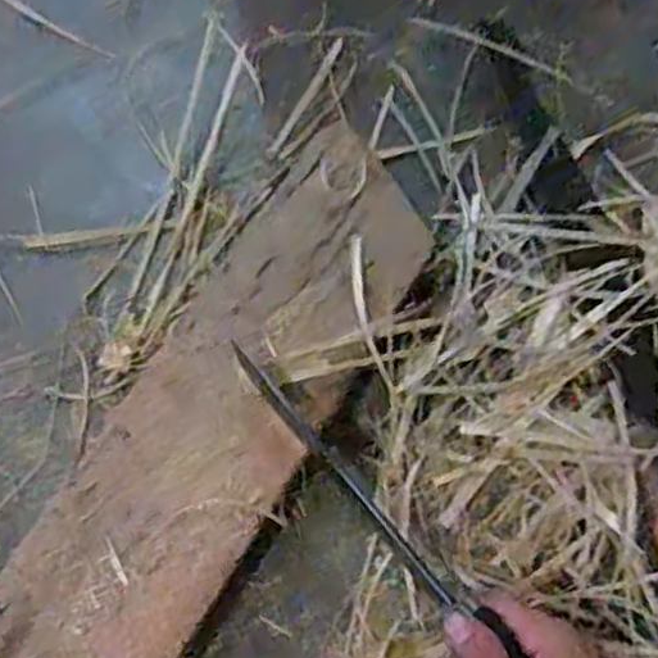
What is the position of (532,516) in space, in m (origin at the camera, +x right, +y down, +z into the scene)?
(0.135, 0.125, 0.549)

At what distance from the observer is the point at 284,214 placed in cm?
57.4

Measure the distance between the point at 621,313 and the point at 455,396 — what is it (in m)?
0.125

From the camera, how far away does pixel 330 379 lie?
0.533 meters

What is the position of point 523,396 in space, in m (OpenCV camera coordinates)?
(0.130, 0.047, 0.567)

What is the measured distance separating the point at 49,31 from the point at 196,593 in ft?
1.595

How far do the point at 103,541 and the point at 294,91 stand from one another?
39.7 centimetres

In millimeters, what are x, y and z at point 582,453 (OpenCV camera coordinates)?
(164, 82, 546)

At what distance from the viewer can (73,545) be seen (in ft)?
1.560

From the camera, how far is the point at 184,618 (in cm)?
46.9

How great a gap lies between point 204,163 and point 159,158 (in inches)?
1.39

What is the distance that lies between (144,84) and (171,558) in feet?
1.278

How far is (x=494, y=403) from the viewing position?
0.562m

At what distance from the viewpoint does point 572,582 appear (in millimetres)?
542

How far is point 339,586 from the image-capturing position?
530 mm

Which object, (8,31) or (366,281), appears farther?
(8,31)

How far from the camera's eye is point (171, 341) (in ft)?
1.745

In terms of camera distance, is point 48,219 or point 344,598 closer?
point 344,598

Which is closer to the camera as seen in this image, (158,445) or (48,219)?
(158,445)

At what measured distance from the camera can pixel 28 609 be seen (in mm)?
458

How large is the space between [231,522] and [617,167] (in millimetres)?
424

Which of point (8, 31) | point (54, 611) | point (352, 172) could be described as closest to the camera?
point (54, 611)

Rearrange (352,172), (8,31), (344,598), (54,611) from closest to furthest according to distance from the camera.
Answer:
(54,611) < (344,598) < (352,172) < (8,31)
